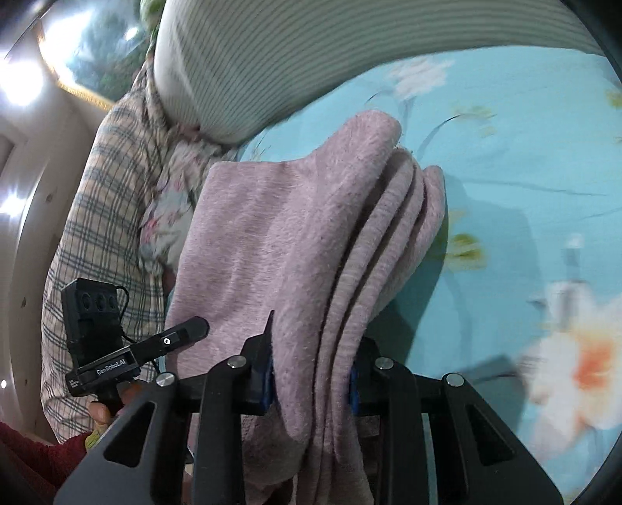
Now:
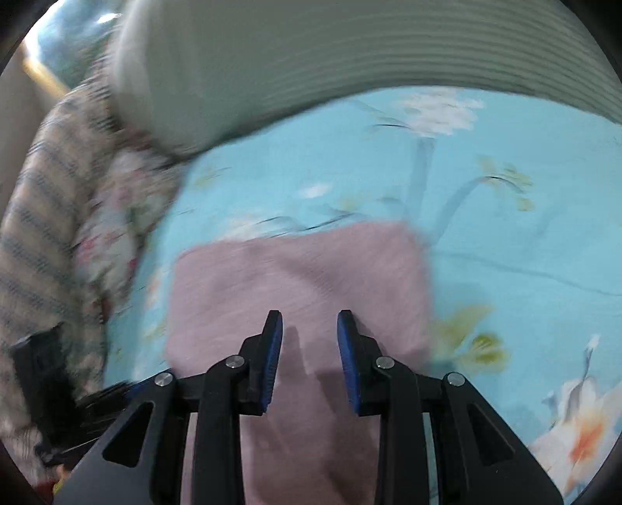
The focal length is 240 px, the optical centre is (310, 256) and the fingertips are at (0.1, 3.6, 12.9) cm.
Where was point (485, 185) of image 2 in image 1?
[453, 122]
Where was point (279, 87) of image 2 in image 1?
[299, 78]
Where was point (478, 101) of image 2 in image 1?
[449, 60]
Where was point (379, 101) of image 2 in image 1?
[375, 76]
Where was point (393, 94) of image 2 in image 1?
[386, 68]
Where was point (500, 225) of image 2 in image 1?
[466, 149]
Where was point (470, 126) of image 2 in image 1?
[443, 82]
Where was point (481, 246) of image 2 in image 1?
[450, 167]
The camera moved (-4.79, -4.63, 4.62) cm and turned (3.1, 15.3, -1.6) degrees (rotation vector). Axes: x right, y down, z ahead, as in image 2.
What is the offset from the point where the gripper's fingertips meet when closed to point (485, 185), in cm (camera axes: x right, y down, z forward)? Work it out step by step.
In image 1: (453, 122)
Lens distortion: large, but it has little effect on this depth
With the camera's turn undone = (453, 122) rotated by (-3.1, -15.3, 1.6) degrees = (377, 155)
Parallax in x = 377 - 485 = -108 px
Pixels from centre = 377 - 310 = 67 px
Depth = (focal length * move right - pixels from centre * move ahead) / parallax = (240 * (-4.79) - 67 * 4.62) / (-108) = (-1149.6 - 309.54) / (-108) = -1459.14 / (-108) = 13.5 cm
Right of the camera ≈ 12.9 cm
Down from the camera ≈ -5.3 cm
From the fingertips = (right, down, depth) - fingertips = (12.9, -5.3, 13.5) - (0.1, 3.6, 12.9) = (12.8, -8.9, 0.6) cm
Would closing now pinch that exact spot? no
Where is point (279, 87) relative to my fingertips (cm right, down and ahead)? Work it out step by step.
In image 1: (299, 78)
Lens distortion: too large to triangulate
Estimated depth ≈ 23.4 cm
Right of the camera ≈ -3.7 cm
Down from the camera ≈ -20.3 cm
From the fingertips = (right, down, depth) - fingertips = (-3.7, -20.3, 23.4) - (0.1, 3.6, 12.9) = (-3.8, -23.9, 10.5) cm
Would closing now pinch that exact spot? no
